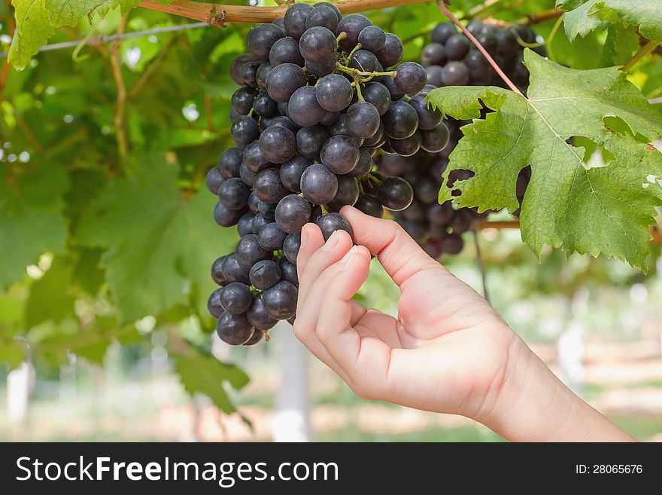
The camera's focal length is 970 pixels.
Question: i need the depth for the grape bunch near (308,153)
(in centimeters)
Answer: 61.2 centimeters

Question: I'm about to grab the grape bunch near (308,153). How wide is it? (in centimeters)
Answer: 12.7 centimeters

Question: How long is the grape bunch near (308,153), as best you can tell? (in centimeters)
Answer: 22.5 centimeters

